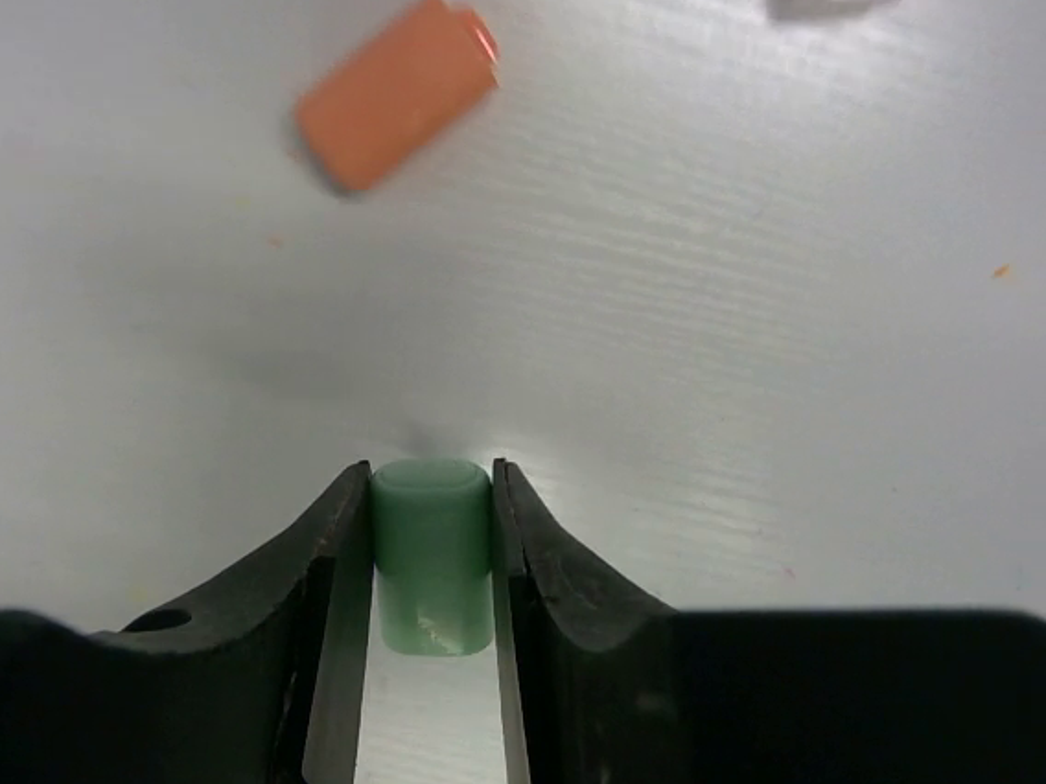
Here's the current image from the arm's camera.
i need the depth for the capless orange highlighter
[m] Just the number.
0.148
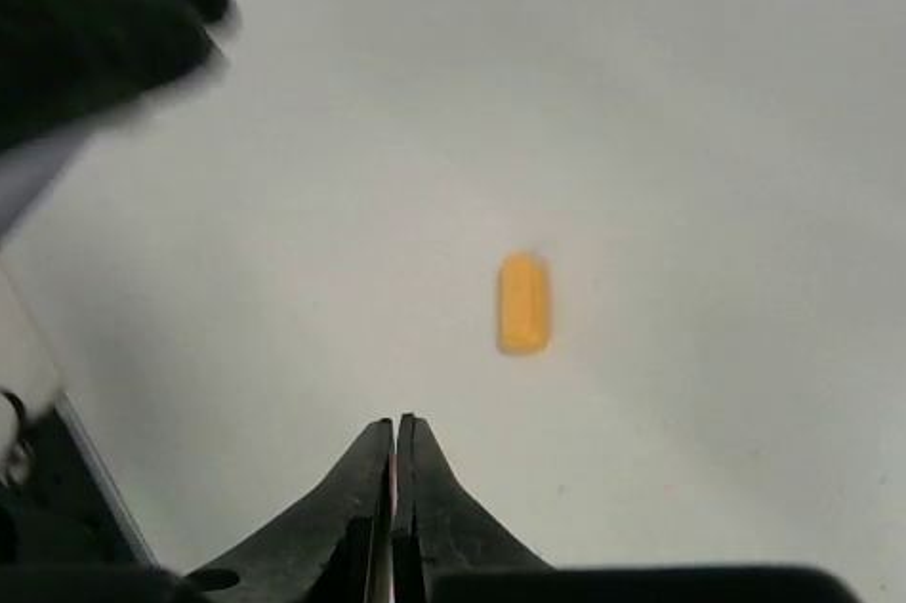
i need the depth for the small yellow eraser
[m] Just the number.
0.372
